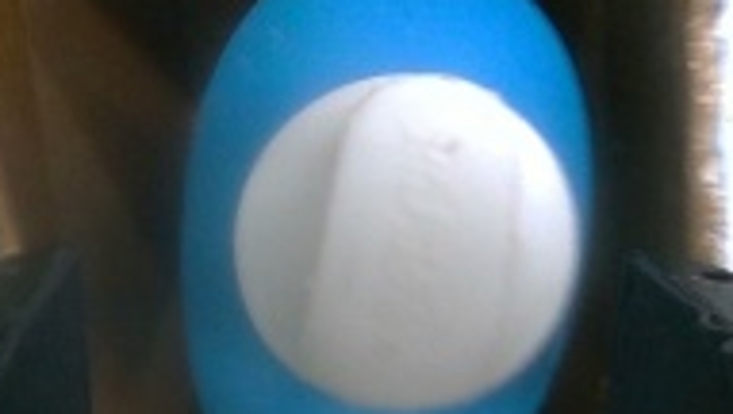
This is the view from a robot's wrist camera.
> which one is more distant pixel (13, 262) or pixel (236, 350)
Pixel (236, 350).
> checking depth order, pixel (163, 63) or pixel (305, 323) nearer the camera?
Pixel (305, 323).
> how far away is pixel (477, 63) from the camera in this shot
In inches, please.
~4.7 inches.
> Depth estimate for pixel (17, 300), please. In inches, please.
~3.2 inches.
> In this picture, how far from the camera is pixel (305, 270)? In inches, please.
~4.0 inches.
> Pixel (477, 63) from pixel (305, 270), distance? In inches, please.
~1.6 inches.
